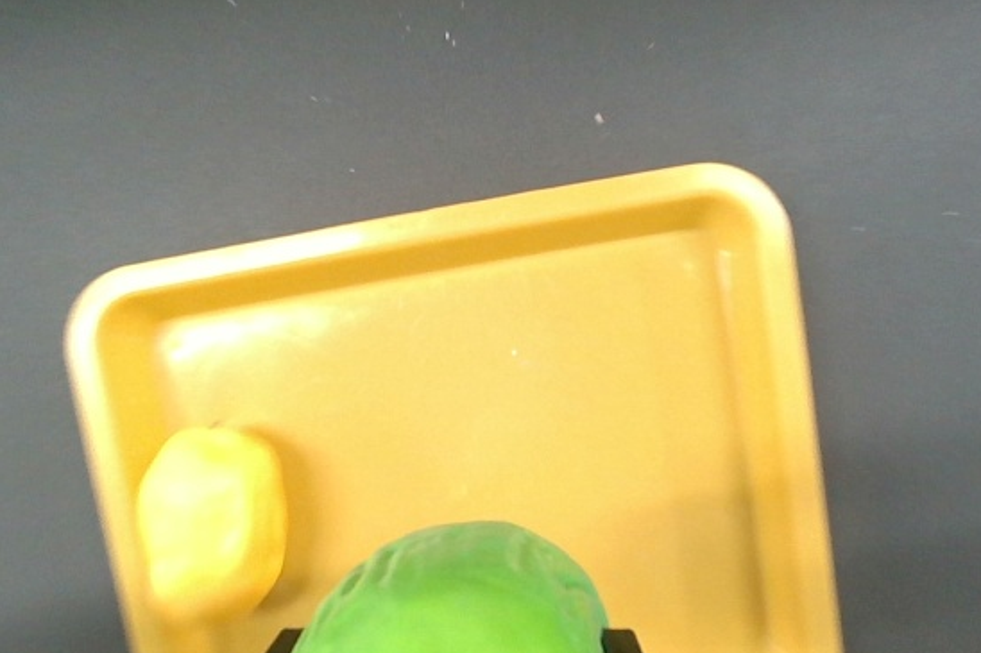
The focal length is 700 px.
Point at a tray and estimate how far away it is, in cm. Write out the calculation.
Position in the image: (573, 364)
Edge pixels: (106, 533), (814, 440)
Size in the image = √((814 - 106)² + (533 - 440)²) = 714 px
True size ≈ 32.4 cm
Distance from the camera = focal length · true size / size in the image = 700 · 32.4 / 714 = 31.8 cm
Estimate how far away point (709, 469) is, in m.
0.340
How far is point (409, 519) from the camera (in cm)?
34.6
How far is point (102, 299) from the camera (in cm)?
31.2
